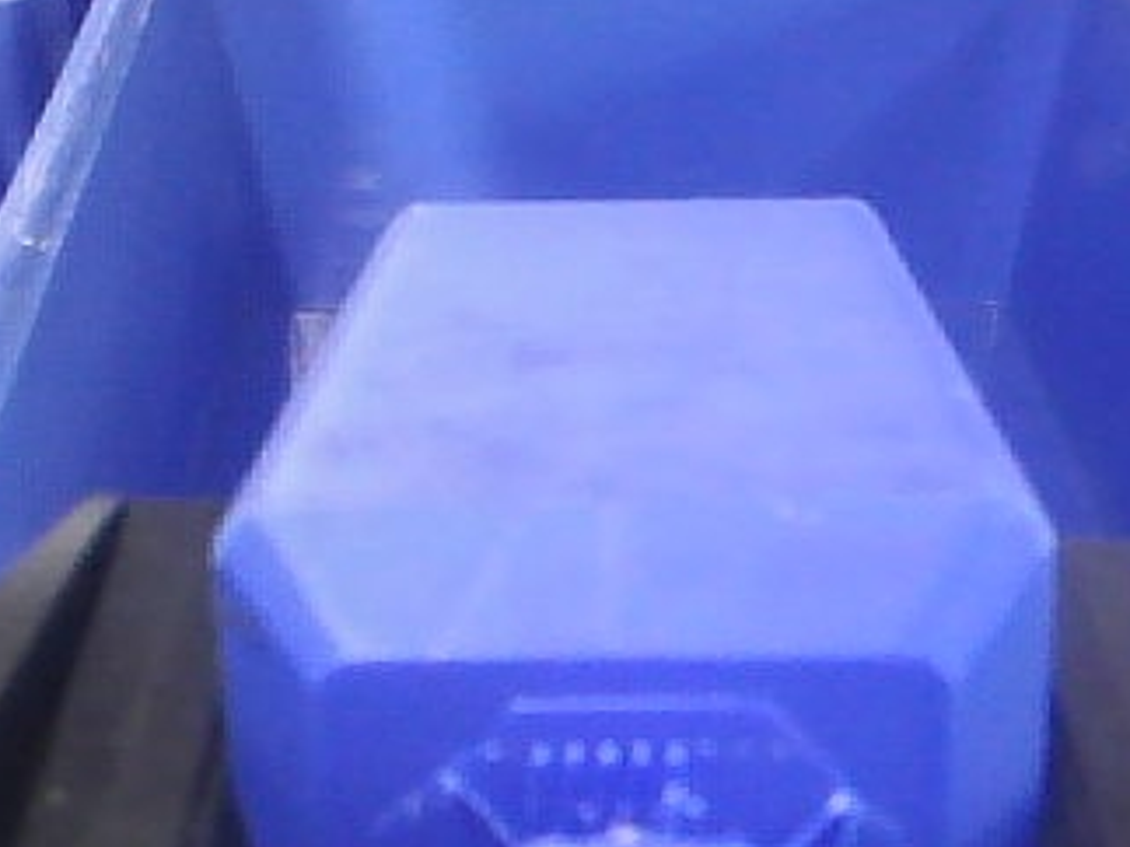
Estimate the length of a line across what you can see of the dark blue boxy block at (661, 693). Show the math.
Physical size ≈ 4.0 cm
Edge pixels: (229, 693), (1044, 693)
Size in the image = 1044 - 229 = 815 px
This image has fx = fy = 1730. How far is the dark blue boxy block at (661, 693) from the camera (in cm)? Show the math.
Distance from the camera = focal length * physical size / size in the image = 1730 * 4.0 / 815 = 8.5 cm
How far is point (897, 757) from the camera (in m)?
0.079
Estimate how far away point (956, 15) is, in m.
0.631
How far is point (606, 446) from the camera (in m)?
0.090
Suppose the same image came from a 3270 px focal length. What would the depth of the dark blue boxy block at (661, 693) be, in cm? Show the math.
Distance from the camera = focal length * physical size / size in the image = 3270 * 4.0 / 815 = 16.0 cm
